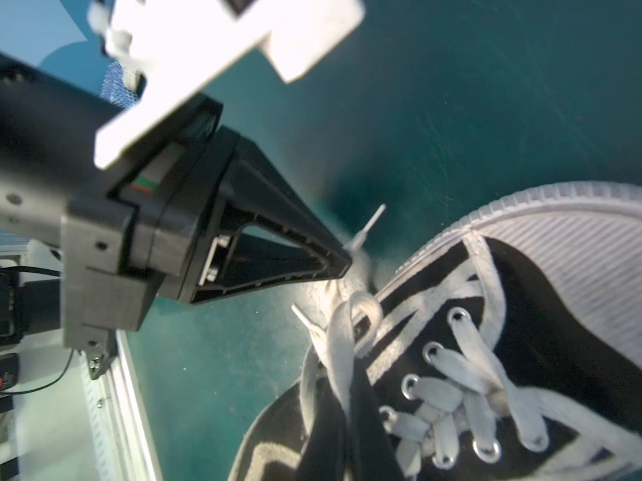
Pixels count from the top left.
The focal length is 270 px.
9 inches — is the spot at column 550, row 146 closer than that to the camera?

Yes

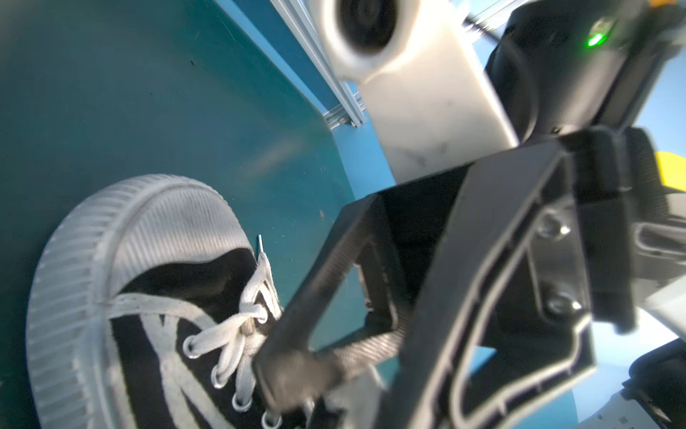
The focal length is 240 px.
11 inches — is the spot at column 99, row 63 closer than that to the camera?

Yes

